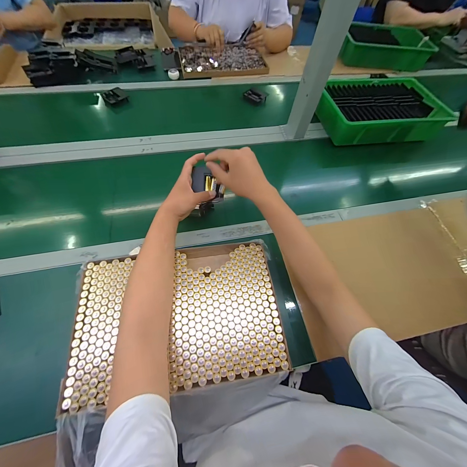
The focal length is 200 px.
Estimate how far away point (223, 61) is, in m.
0.911
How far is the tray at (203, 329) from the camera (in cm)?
40.7
